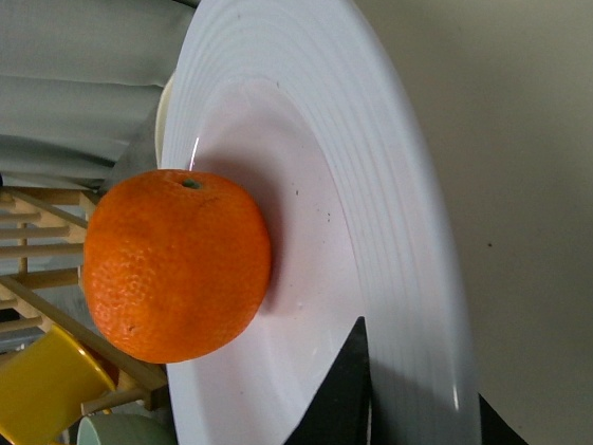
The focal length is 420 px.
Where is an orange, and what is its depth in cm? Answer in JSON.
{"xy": [177, 265], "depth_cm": 13.4}
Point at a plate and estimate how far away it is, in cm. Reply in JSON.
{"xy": [349, 186], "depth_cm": 8.0}
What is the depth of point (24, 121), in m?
0.31
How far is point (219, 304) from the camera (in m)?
0.14
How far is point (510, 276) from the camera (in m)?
0.11
